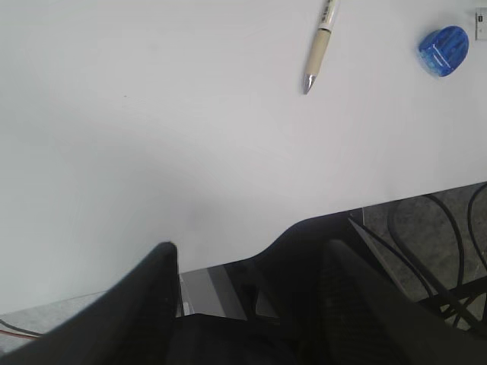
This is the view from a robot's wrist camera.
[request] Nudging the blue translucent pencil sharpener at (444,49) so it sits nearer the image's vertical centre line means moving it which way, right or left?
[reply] left
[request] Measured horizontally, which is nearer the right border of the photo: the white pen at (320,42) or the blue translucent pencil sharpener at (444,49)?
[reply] the blue translucent pencil sharpener
